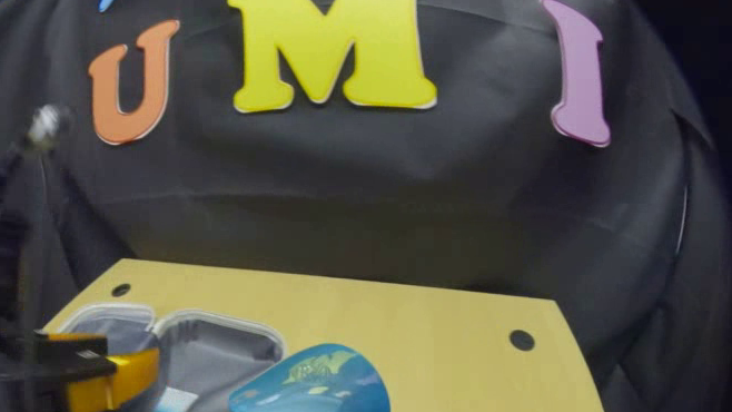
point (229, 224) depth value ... 29 inches
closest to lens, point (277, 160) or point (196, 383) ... point (196, 383)
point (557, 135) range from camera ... 24 inches
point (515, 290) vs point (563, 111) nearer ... point (563, 111)
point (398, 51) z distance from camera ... 23 inches
